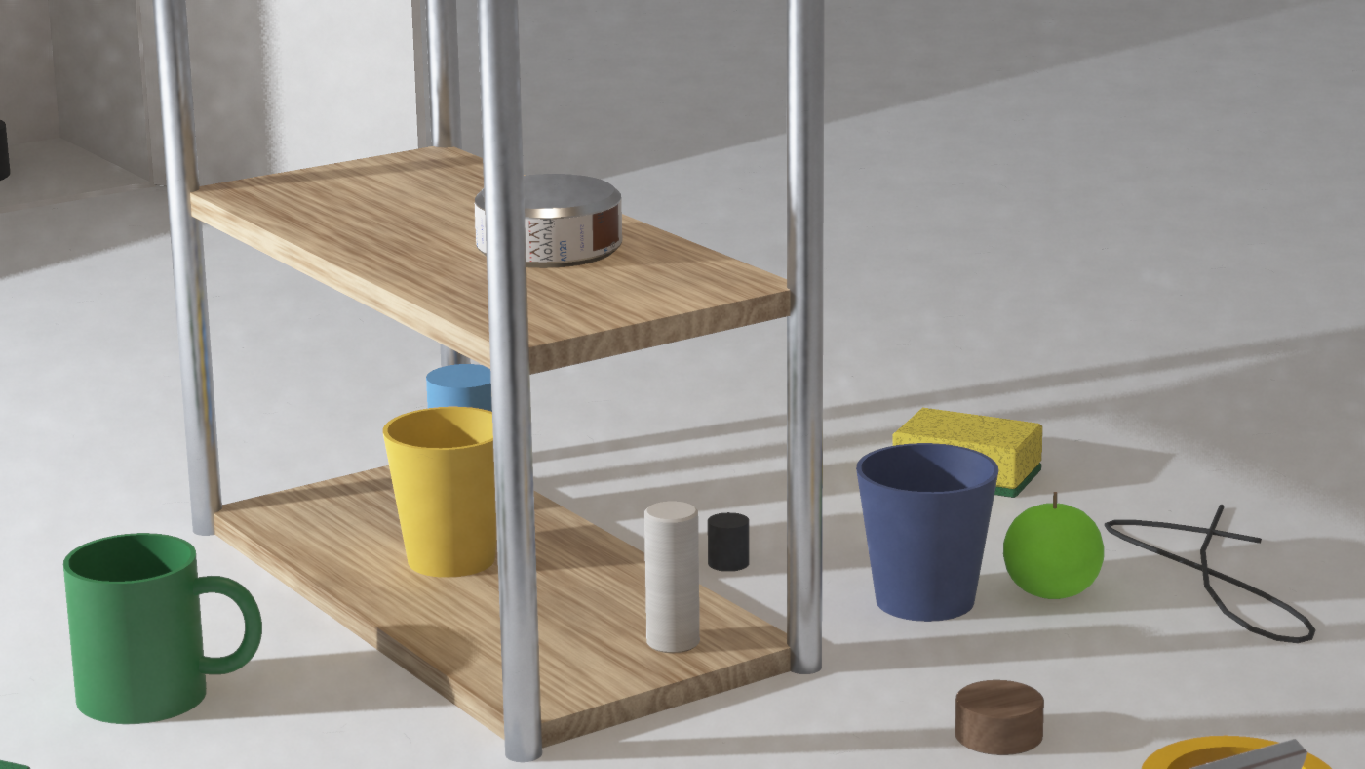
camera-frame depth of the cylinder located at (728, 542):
5.8ft
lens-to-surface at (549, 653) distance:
5.3ft
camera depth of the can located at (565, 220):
5.2ft
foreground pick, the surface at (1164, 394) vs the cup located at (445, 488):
The cup located at (445, 488)
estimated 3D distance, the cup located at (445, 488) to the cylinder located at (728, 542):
0.6ft
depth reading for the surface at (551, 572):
5.7ft
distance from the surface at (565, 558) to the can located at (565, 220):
0.9ft
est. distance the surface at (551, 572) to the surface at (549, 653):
0.4ft
